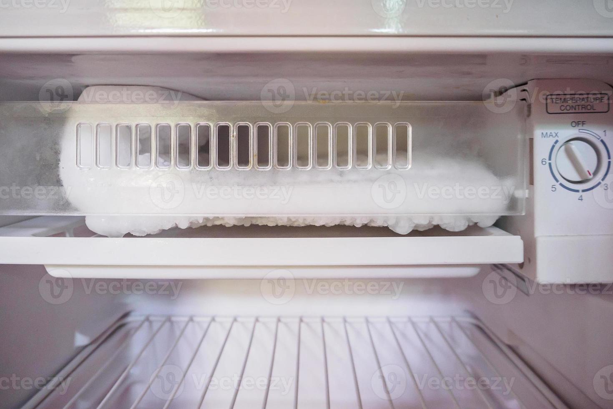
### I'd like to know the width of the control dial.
2.9 cm

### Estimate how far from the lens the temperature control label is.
26.5 cm

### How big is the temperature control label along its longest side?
4.1 cm

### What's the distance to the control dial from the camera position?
26.1 cm

